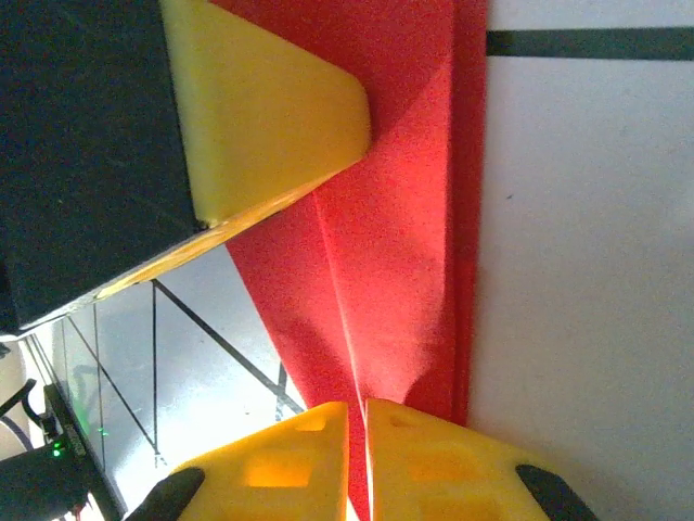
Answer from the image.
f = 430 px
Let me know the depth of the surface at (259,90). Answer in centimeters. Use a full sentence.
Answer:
Seen from the camera, the surface at (259,90) lies at a depth of 6.3 cm.
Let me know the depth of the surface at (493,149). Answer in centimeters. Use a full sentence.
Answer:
Relative to the camera, the surface at (493,149) sits at a depth of 7.5 cm.
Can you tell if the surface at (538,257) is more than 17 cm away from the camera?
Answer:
nope
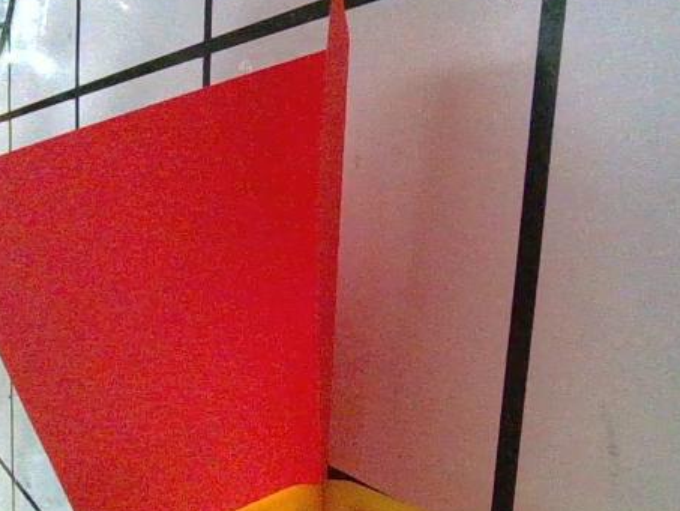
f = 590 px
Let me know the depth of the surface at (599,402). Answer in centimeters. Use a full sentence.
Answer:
Seen from the camera, the surface at (599,402) lies at a depth of 8.7 cm.
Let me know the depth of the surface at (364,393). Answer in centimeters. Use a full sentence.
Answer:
Relative to the camera, the surface at (364,393) sits at a depth of 12.0 cm.
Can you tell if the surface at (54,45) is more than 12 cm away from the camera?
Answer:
yep
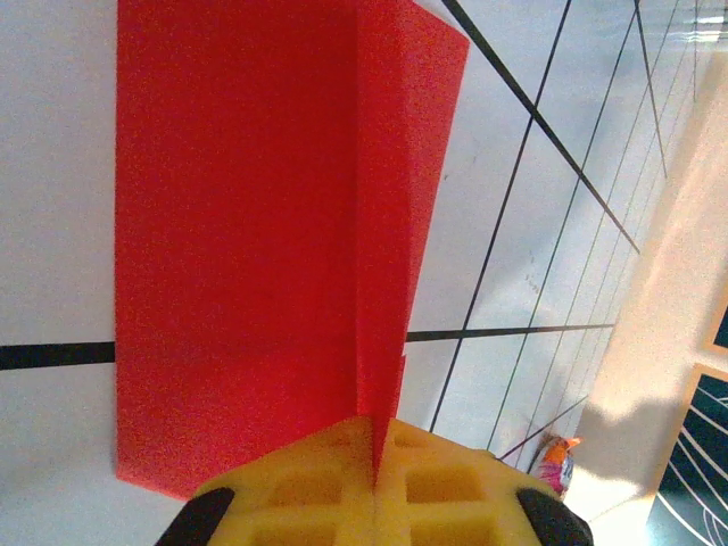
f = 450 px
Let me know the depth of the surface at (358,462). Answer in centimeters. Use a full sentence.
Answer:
Seen from the camera, the surface at (358,462) lies at a depth of 7.2 cm.
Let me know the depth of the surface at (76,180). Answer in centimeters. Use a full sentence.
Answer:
Relative to the camera, the surface at (76,180) sits at a depth of 6.7 cm.
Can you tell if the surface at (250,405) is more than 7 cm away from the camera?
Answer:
yep
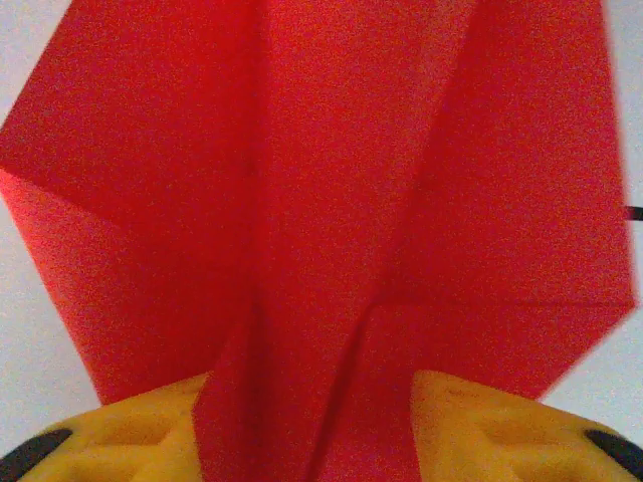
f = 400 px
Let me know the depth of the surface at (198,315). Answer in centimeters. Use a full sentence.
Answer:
Seen from the camera, the surface at (198,315) lies at a depth of 9.6 cm.
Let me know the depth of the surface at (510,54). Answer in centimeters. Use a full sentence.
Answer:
Relative to the camera, the surface at (510,54) sits at a depth of 10.5 cm.
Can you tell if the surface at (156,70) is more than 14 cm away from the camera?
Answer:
nope
